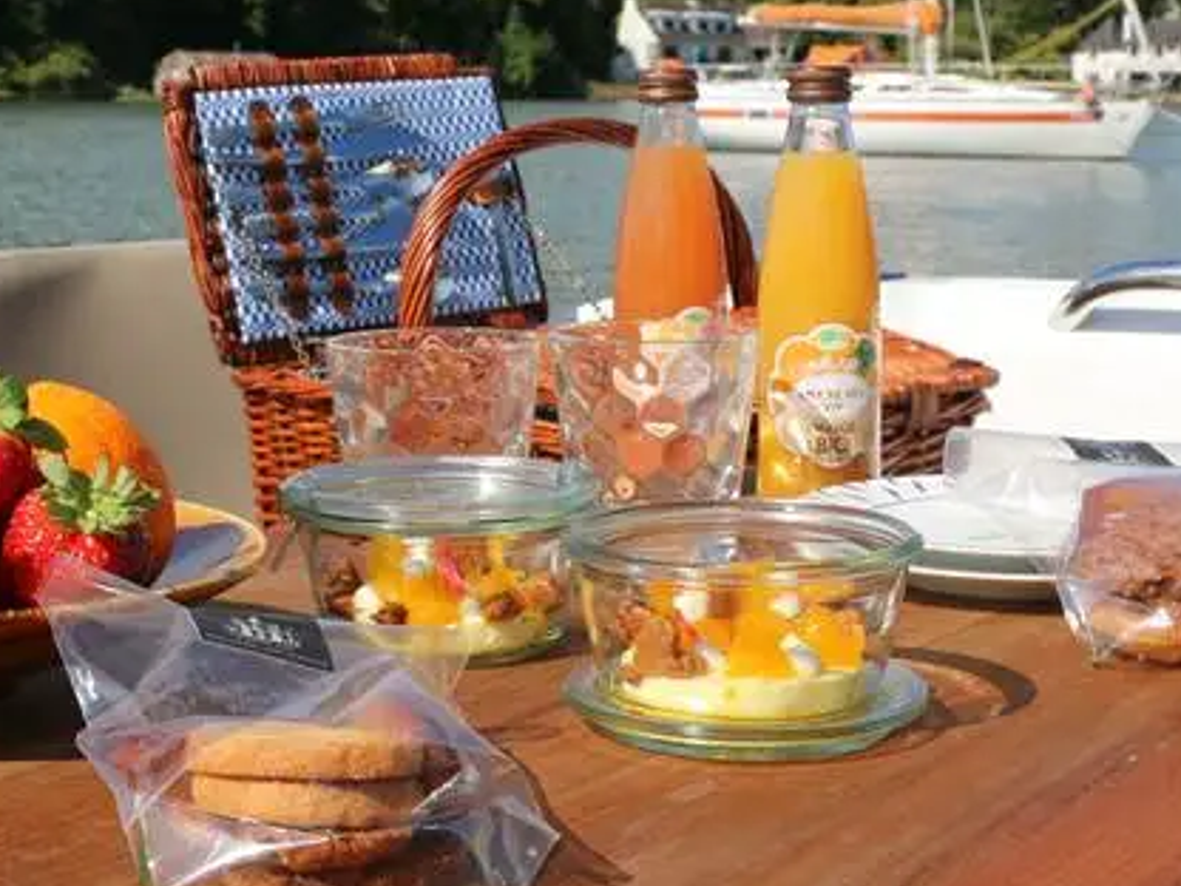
The clear plastic bag @ (290, 756) from the wicker basket @ (461, 183), distance in metres?
0.69 meters

Give me a length estimate for the wicker basket @ (461, 183). Give it in metres.
0.42 meters

Range to the wicker basket @ (461, 183) in metres?
1.68 meters

